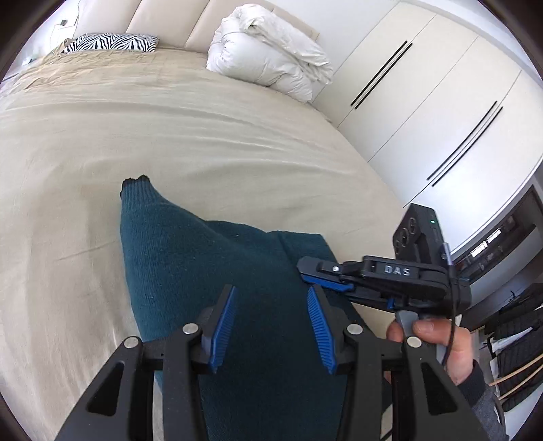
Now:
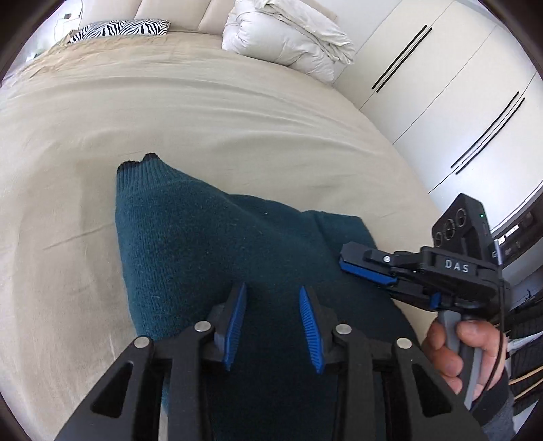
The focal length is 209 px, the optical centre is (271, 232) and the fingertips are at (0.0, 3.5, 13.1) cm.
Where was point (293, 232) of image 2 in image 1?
[260, 248]
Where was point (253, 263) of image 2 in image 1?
[229, 276]
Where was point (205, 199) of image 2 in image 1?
[188, 220]
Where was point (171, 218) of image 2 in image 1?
[163, 231]
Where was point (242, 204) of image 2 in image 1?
[216, 228]
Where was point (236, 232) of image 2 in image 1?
[215, 249]
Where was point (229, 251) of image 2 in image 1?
[210, 263]
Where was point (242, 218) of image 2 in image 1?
[217, 239]
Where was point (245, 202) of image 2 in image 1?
[219, 226]
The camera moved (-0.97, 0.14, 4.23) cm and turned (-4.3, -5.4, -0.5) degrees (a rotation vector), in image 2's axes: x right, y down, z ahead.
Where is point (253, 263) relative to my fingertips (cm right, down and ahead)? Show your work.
Match in image 1: (229, 276)
Lens distortion: small
Without the rotation = (229, 276) rotated by (4.3, 5.4, 0.5) degrees = (249, 259)
Parallax in x = 249 - 253 = -4 px, too small to triangulate
Depth ≈ 13.1 cm
Right of the camera = (x - centre x) * depth / focal length = (253 - 271) * 13.1 / 209 = -1.1 cm
Down from the camera = (y - centre y) * depth / focal length = (263 - 232) * 13.1 / 209 = 1.9 cm
From the fingertips = (right, down, depth) - fingertips = (-1.1, 1.9, 13.1) - (0.0, 3.5, 13.1) = (-1.1, -1.6, 0.0) cm
Is that point where the fingertips would close? maybe
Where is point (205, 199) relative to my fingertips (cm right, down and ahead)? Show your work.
Match in image 1: (188, 220)
Lens distortion: small
Without the rotation = (188, 220) rotated by (4.3, 5.4, 0.5) degrees = (210, 204)
Parallax in x = 210 - 205 = 5 px, too small to triangulate
Depth ≈ 13.4 cm
Right of the camera ≈ -4.5 cm
Down from the camera ≈ -2.2 cm
From the fingertips = (right, down, depth) - fingertips = (-4.5, -2.2, 13.4) - (0.0, 3.5, 13.1) = (-4.5, -5.7, 0.3) cm
Is that point where the fingertips would close? no
